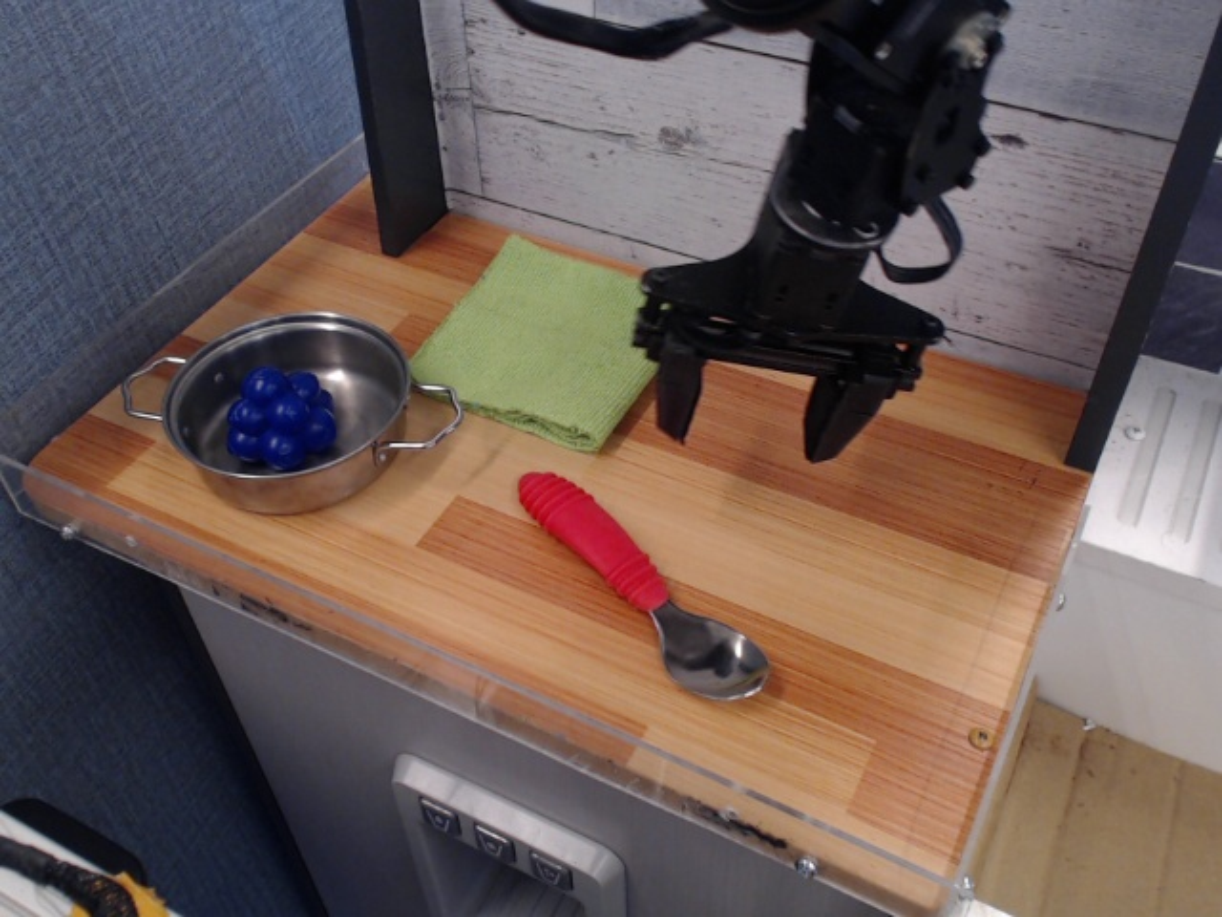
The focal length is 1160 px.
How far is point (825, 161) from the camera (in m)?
0.334
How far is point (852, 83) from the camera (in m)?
0.329
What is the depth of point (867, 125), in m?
0.318
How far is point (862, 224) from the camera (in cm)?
34.1
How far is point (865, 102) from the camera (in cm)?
32.5
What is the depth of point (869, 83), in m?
0.331
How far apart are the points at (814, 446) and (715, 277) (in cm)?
8.3
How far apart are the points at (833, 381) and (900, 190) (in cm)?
10.6
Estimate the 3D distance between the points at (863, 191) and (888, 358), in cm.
8.3
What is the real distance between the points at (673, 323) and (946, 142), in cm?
10.9
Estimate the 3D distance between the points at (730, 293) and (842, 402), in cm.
5.7
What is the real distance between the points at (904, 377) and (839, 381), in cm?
2.3
